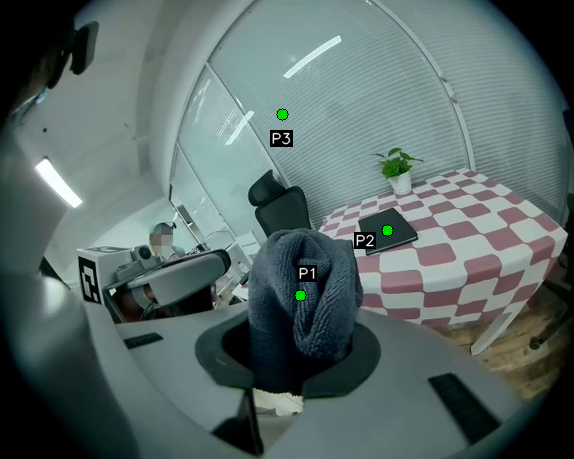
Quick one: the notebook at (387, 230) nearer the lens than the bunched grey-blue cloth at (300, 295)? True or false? false
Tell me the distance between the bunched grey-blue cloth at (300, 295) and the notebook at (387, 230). 16.8 in
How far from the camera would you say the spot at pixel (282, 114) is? 27.4 in
